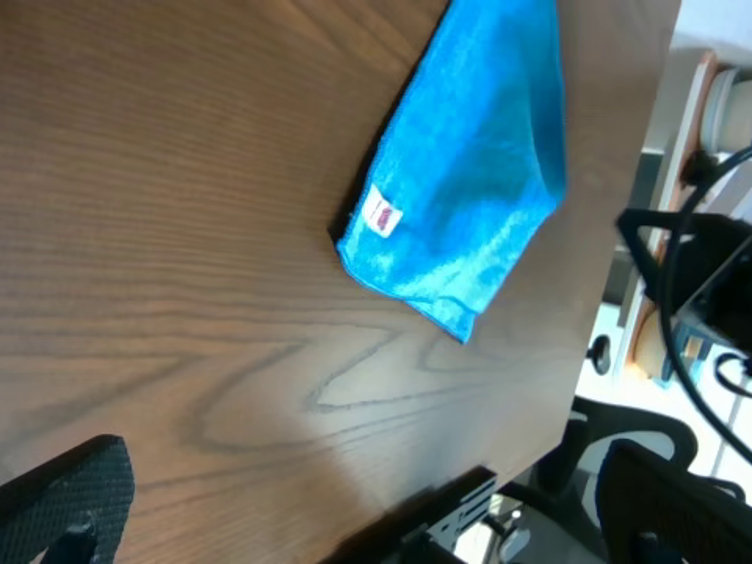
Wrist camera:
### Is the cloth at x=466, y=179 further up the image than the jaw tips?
Yes.

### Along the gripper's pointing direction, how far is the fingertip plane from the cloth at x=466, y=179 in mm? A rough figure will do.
327 millimetres.

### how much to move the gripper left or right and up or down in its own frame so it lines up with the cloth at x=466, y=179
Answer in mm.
85 millimetres to the right, 31 millimetres down.

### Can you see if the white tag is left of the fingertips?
No.

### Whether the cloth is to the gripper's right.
Yes.

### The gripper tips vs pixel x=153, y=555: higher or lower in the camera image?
Higher.

